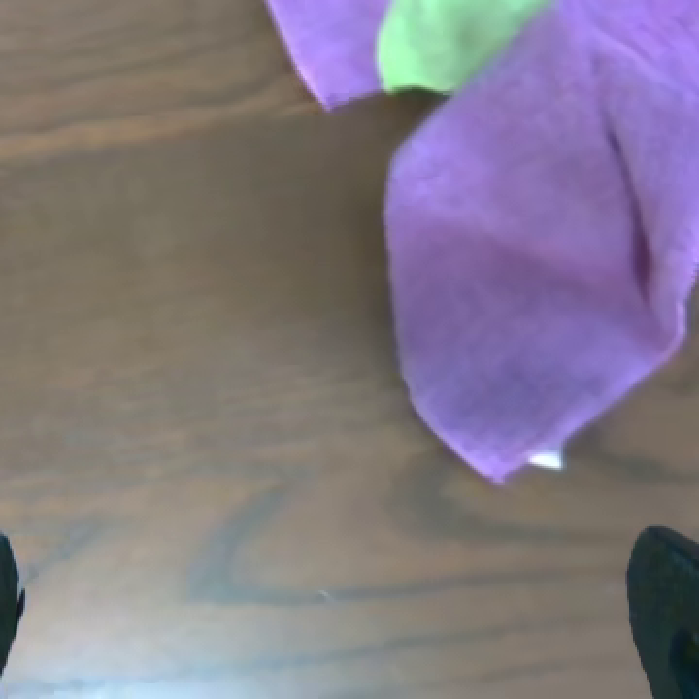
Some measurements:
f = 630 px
Operator question: is the purple cloth at (x=552, y=255) to the gripper's left in this view? Yes or no? No
How far forward until the jaws are level with the purple cloth at (x=552, y=255) (cm)? 20.2 cm forward.
